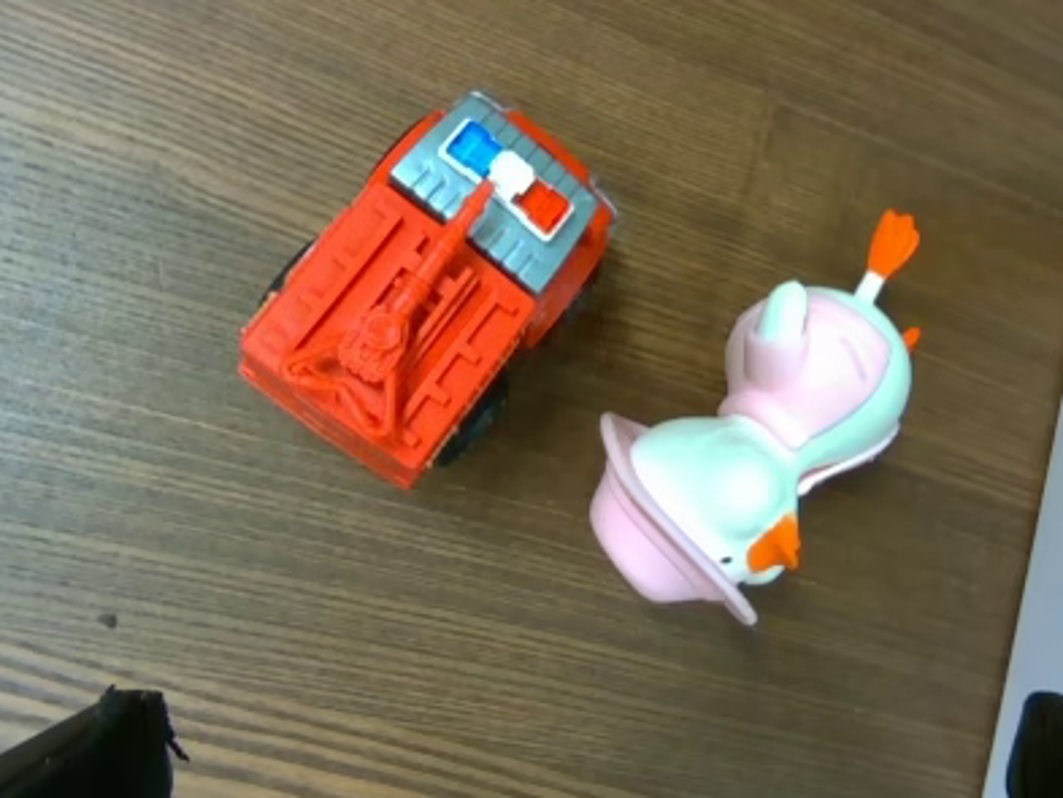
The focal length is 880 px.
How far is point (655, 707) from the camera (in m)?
0.259
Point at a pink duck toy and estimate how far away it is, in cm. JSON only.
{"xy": [693, 509], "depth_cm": 21.8}
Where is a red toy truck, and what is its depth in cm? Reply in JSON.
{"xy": [447, 271], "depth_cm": 18.4}
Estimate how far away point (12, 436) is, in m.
0.219
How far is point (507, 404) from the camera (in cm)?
25.5
